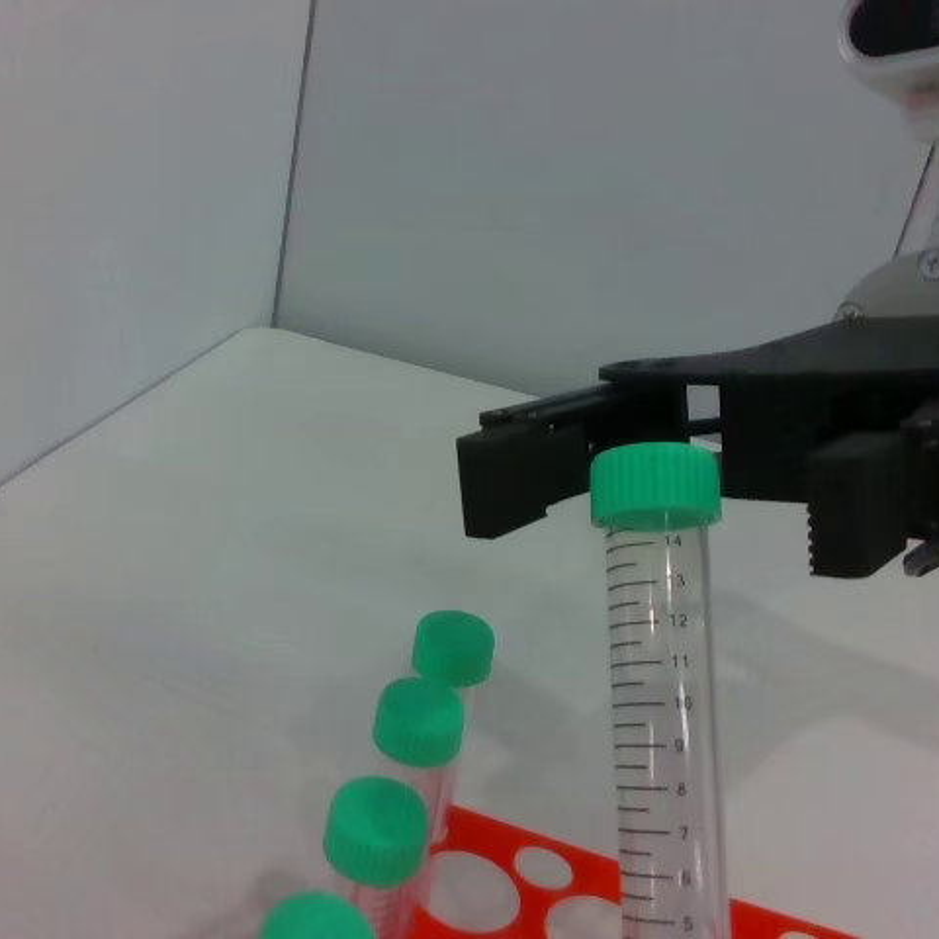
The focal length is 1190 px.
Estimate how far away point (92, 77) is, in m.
0.545
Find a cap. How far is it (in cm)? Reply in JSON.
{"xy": [380, 820], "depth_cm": 24.3}
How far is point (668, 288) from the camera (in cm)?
77.1
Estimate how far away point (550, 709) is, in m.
0.491
